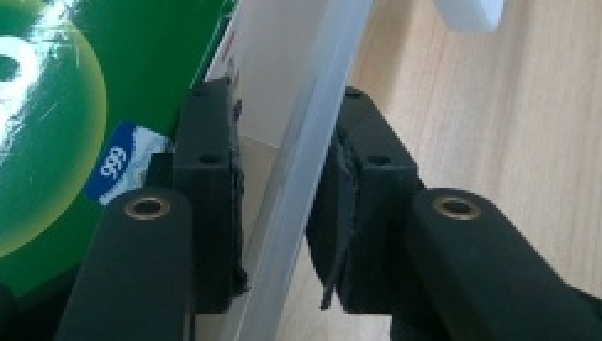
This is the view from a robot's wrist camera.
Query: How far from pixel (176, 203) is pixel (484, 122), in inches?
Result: Approximately 5.7in.
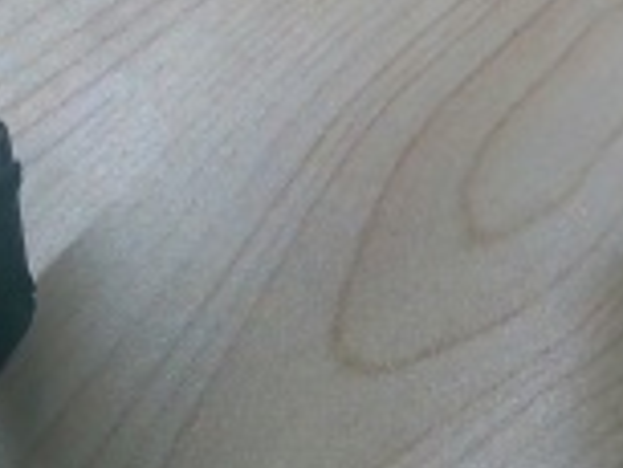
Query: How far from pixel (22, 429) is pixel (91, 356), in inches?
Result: Approximately 0.4in.
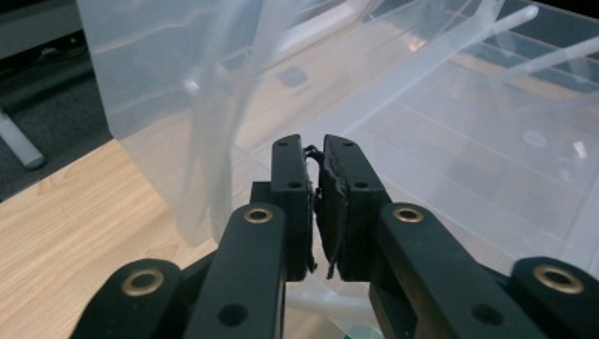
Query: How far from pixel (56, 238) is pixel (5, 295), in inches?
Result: Approximately 2.3in.
